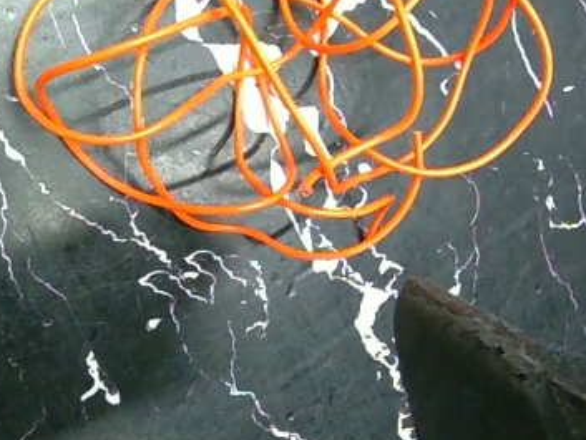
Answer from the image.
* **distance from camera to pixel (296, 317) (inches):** 7.9
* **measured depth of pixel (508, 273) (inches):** 9.4
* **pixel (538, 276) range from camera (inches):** 9.7
